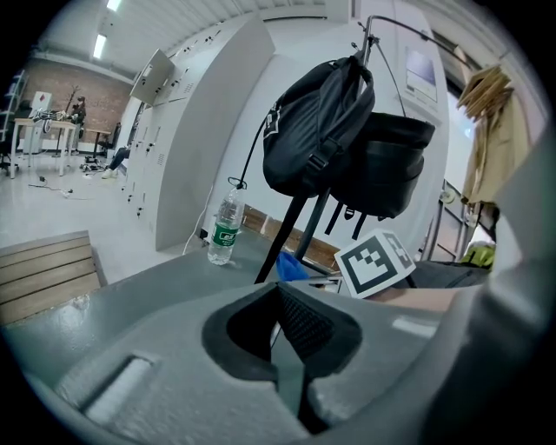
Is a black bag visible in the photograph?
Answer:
Yes, it is.
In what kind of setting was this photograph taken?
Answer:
It was taken indoors, in a workshop-like or office-like room with white walls and a pale floor.
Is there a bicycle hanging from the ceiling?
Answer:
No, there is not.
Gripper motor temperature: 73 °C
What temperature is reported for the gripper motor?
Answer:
73 °C
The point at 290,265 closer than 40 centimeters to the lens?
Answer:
Yes
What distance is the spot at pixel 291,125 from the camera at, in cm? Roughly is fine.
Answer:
26 centimeters
